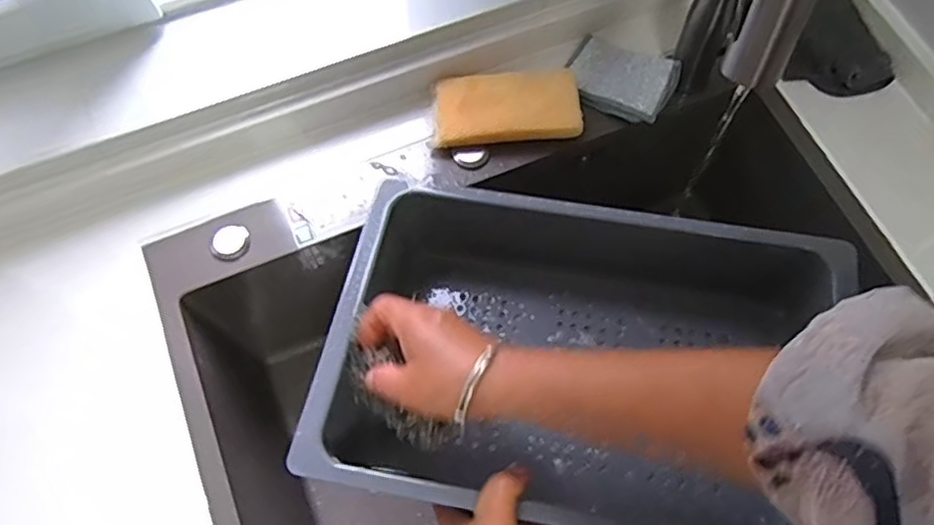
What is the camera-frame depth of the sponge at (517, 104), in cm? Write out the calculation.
Edge pixels: (434, 114), (580, 102)
Physical size parallel to the image plane ~ 15.4 cm
Apparent size = sqrt((580 - 434)**2 + (114 - 102)**2) = 146 px
Focal length ~ 630 px
Distance = focal length * physical size / apparent size = 630 * 15.4 / 146 = 66.5 cm
